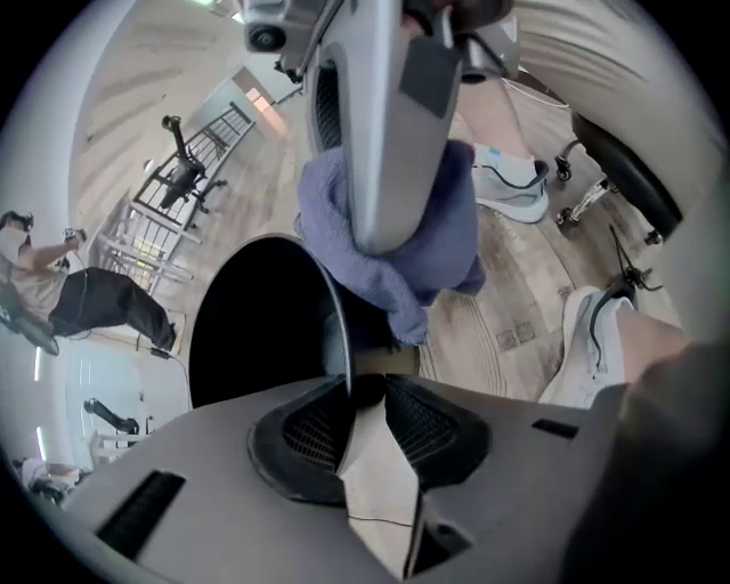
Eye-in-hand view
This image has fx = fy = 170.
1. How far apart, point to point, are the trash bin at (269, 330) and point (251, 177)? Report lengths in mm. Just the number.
1406
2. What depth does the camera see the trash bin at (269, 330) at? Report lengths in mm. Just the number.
189
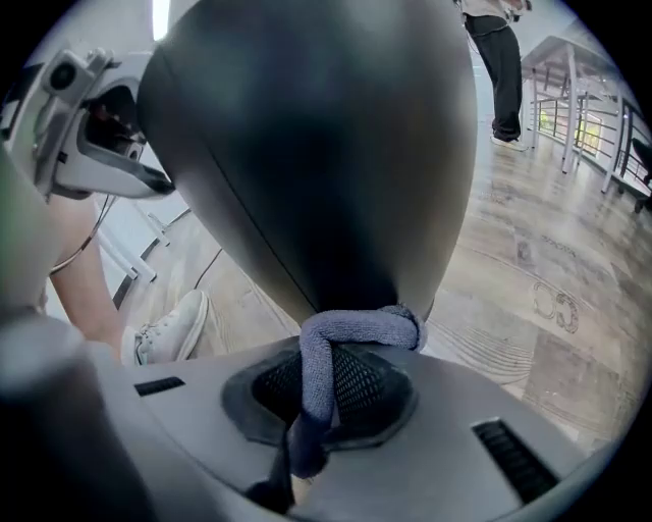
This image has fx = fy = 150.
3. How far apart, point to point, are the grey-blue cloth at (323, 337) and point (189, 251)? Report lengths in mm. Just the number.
908
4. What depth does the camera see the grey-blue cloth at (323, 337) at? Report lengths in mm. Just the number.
84
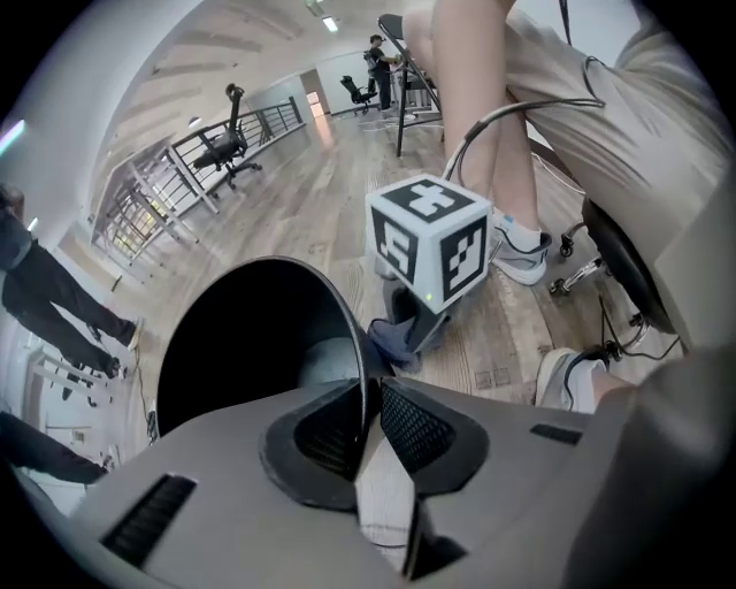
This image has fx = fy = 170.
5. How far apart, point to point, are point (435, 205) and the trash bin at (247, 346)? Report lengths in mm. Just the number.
229
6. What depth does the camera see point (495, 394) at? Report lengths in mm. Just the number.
240
